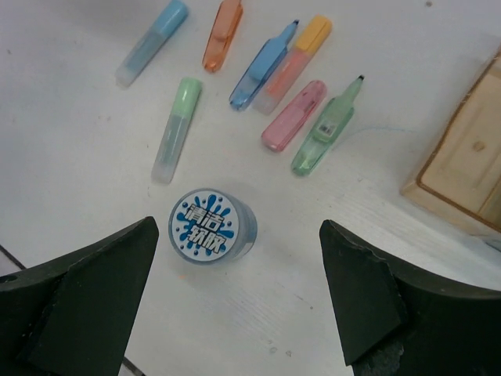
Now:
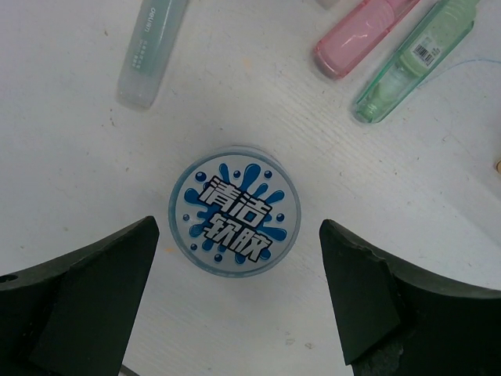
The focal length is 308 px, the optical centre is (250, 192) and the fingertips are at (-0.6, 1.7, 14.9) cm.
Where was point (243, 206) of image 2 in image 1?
[208, 219]
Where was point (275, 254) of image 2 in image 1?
[228, 247]
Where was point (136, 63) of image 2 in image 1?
[161, 159]
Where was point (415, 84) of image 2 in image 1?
[327, 147]
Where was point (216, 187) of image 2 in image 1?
[193, 210]
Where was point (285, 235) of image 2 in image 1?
[233, 234]
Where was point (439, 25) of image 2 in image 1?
[331, 113]
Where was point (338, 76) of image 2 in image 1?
[279, 150]
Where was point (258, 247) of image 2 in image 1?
[218, 244]
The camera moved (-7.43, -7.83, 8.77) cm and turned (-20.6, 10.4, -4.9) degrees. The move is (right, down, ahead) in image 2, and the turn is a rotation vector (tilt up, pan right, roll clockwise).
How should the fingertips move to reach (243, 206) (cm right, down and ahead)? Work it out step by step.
Match in image 1: (208, 219)
Lens distortion: small
Corrected for the turn = (208, 219) rotated by (20.6, -10.4, 4.9) degrees = (148, 98)
Disparity in y = 98 - 206 = -108 px
Pixels from centre = 98 - 192 = -94 px
Depth = (focal length * move down - pixels from centre * move ahead) / disparity = (308 * (-7.83) - (-94) * 8.77) / (-108) = (-2411.64 - (-824.38)) / (-108) = -1587.26 / (-108) = 14.7 cm
Right of the camera = (x - centre x) * depth / focal length = (243 - 250) * 14.7 / 308 = -0.3 cm
Down from the camera = (y - centre y) * depth / focal length = (206 - 192) * 14.7 / 308 = 0.7 cm
Offset = (right, down, depth) - fingertips = (-0.3, 0.7, 14.7) - (-0.6, 1.7, 14.9) = (0.3, -1.0, -0.2) cm
Between the fingers? maybe
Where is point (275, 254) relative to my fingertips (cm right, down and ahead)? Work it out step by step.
Match in image 1: (228, 247)
Lens distortion: small
Corrected for the turn = (228, 247) rotated by (20.6, -10.4, 4.9) degrees = (170, 130)
Disparity in y = 130 - 254 = -124 px
Pixels from centre = 130 - 192 = -62 px
Depth = (focal length * move down - pixels from centre * move ahead) / disparity = (308 * (-7.83) - (-62) * 8.77) / (-124) = (-2411.64 - (-543.74)) / (-124) = -1867.9 / (-124) = 15.1 cm
Right of the camera = (x - centre x) * depth / focal length = (275 - 250) * 15.1 / 308 = 1.2 cm
Down from the camera = (y - centre y) * depth / focal length = (254 - 192) * 15.1 / 308 = 3.0 cm
Offset = (right, down, depth) - fingertips = (1.2, 3.0, 15.1) - (-0.6, 1.7, 14.9) = (1.8, 1.3, 0.2) cm
Between the fingers? maybe
